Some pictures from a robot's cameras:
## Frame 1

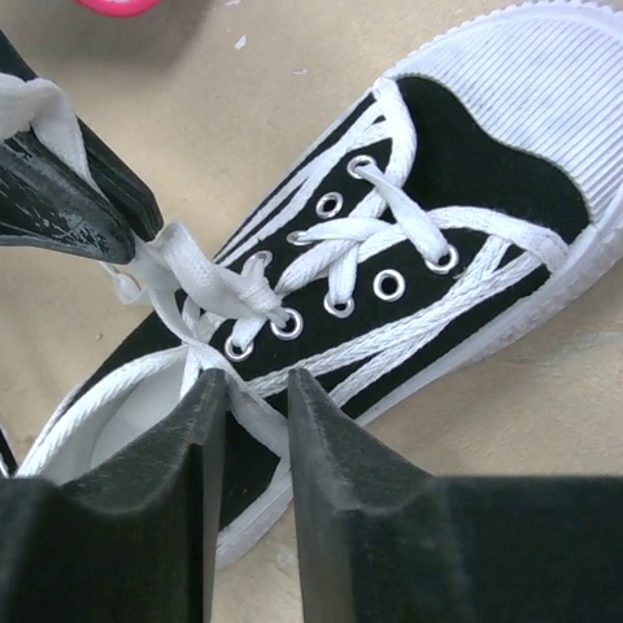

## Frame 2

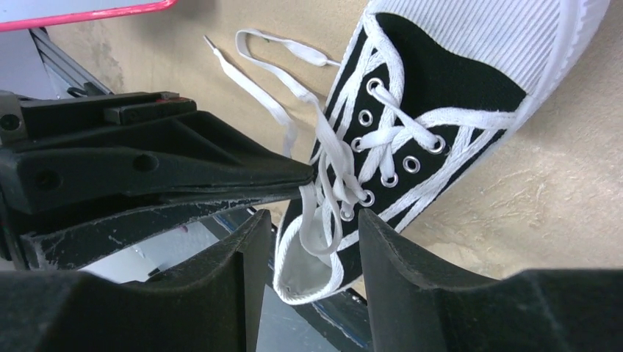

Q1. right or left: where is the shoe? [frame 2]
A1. right

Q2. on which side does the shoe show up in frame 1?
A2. right

